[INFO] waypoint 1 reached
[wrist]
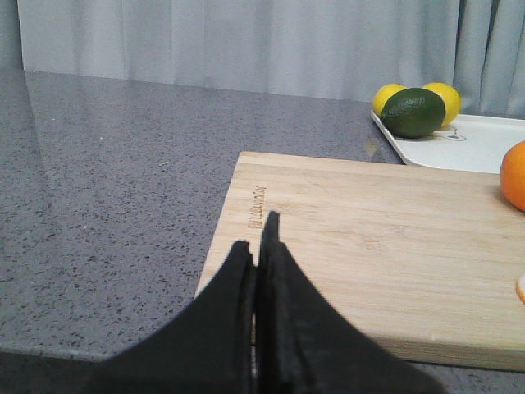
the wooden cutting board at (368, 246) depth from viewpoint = 26.6cm
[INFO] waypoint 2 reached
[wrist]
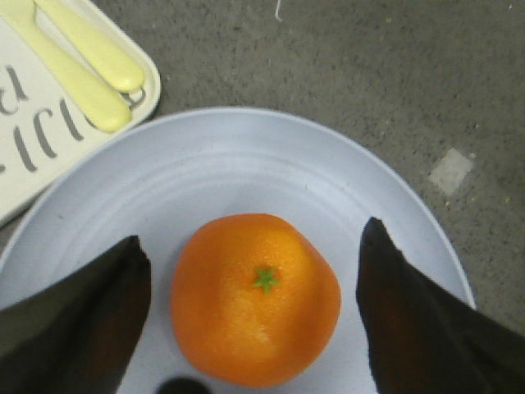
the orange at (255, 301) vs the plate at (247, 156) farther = the plate
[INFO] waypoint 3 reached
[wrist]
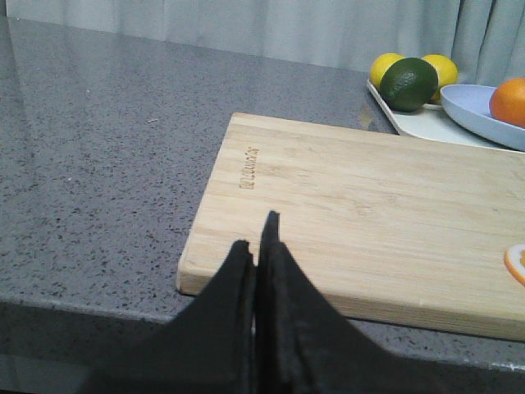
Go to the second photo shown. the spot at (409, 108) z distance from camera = 28.8cm
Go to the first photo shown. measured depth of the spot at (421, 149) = 51.1cm
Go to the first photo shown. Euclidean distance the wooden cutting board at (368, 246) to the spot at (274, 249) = 17.0cm
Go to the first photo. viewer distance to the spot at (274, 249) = 11.1cm
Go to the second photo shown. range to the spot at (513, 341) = 6.8cm
